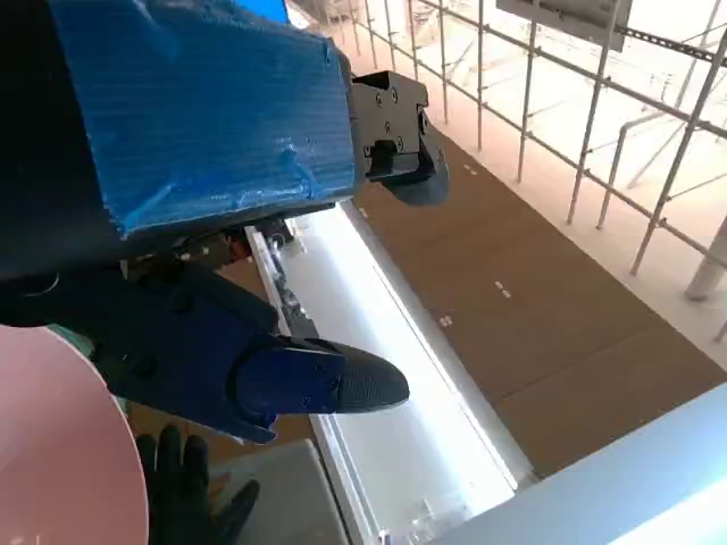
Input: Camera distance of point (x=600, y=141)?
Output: 2.83m
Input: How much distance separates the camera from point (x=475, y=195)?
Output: 2.99m
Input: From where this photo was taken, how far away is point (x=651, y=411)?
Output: 1.88m
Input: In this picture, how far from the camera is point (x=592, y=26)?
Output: 2.48m
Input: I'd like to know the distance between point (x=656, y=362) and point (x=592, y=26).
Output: 1.86m
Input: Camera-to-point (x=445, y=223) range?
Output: 2.88m
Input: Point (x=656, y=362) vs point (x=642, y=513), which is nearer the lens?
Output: Point (x=642, y=513)
